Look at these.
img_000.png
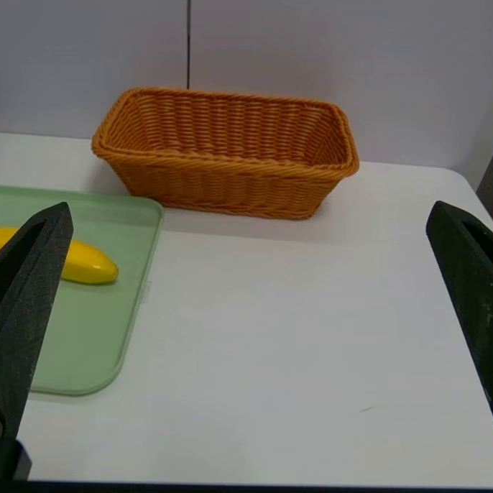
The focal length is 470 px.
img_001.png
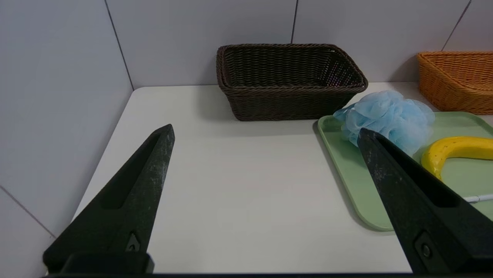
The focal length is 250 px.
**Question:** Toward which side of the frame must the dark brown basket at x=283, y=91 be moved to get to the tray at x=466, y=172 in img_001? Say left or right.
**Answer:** Right

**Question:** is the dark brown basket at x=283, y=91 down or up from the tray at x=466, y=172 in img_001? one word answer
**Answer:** Up

